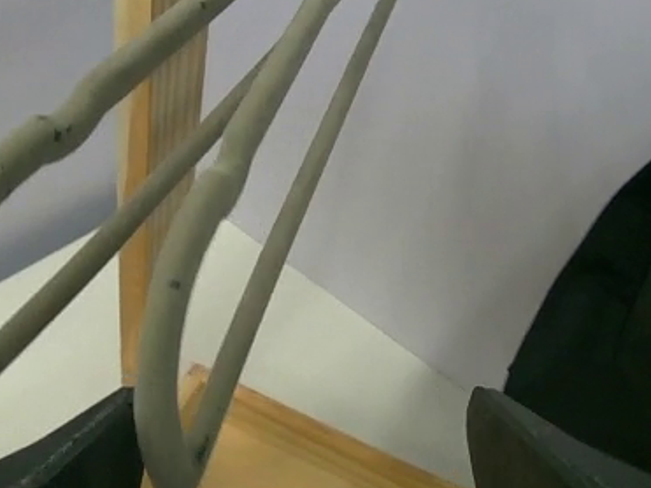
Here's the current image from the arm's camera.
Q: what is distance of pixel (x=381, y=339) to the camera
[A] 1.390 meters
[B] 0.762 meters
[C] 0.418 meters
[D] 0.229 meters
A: B
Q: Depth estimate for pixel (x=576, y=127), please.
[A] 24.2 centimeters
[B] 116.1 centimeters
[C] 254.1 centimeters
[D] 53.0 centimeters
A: D
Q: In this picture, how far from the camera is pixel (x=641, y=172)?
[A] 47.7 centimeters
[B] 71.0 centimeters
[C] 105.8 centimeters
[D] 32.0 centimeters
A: D
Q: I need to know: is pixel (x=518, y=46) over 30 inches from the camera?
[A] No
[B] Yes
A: A
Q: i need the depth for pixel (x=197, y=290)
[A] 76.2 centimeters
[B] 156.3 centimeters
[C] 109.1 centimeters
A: A
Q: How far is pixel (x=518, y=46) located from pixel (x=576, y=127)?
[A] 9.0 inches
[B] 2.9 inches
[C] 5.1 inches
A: B
